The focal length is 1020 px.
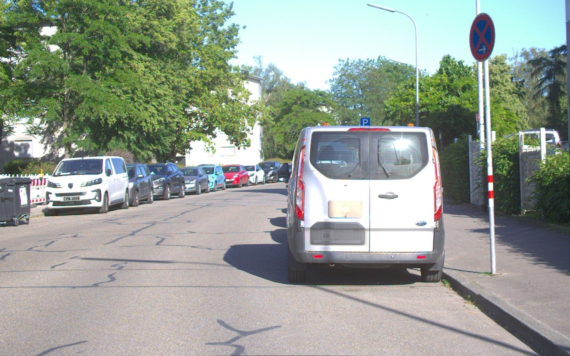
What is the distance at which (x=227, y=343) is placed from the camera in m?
8.69

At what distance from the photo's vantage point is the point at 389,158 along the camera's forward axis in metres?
12.0

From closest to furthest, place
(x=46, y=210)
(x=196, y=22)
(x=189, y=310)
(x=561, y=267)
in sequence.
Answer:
(x=189, y=310) → (x=561, y=267) → (x=46, y=210) → (x=196, y=22)

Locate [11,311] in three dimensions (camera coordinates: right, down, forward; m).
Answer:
(-2.80, 1.41, 10.50)

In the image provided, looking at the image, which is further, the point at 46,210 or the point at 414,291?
the point at 46,210

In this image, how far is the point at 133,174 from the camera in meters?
35.9

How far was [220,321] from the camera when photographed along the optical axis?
9930 millimetres

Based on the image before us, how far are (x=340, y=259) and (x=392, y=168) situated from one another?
4.09ft

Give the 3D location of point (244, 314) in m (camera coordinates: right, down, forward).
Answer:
(-0.39, 1.41, 10.33)

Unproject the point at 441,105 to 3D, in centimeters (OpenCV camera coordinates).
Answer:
(783, -336, 5020)

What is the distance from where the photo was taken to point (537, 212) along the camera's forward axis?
23.3 meters

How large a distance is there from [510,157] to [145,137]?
51.9 meters

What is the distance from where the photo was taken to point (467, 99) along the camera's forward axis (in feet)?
167

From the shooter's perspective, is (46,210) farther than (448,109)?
No

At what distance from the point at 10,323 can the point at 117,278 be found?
12.5ft

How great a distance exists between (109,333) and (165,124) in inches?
2453

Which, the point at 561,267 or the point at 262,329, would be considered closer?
the point at 262,329

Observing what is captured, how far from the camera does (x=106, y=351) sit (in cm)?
832

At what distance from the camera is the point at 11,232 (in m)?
23.9

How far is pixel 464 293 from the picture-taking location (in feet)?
39.2

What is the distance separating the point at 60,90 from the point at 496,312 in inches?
1897

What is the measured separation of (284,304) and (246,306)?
471 millimetres

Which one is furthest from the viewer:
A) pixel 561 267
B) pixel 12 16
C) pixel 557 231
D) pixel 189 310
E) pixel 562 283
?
pixel 12 16
